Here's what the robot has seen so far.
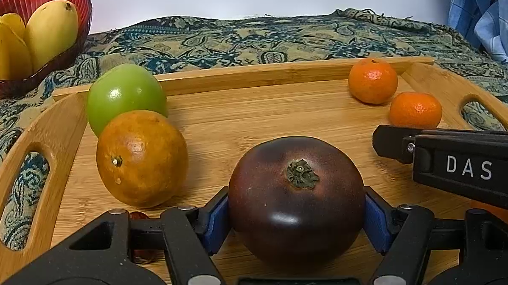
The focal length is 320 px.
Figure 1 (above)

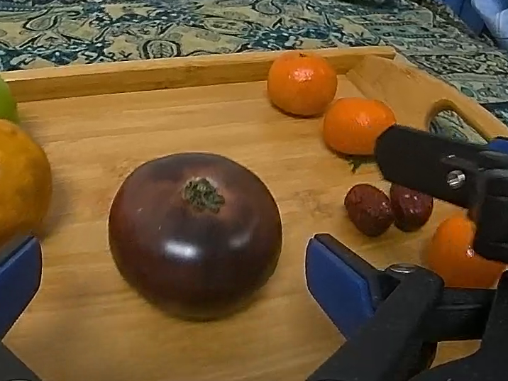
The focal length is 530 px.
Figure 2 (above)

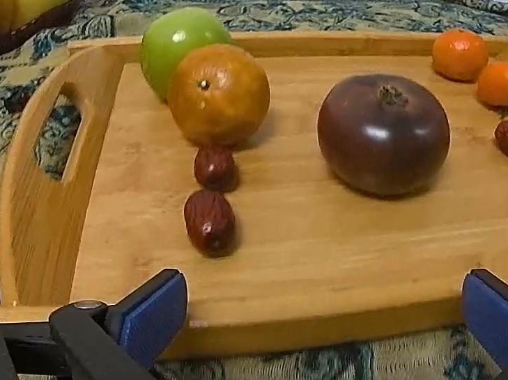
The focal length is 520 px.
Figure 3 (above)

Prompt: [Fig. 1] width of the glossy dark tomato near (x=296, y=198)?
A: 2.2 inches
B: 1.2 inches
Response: A

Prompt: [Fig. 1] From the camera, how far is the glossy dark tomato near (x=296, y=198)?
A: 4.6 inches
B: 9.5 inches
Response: A

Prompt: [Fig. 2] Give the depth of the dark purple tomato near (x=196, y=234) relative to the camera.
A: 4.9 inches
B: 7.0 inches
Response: B

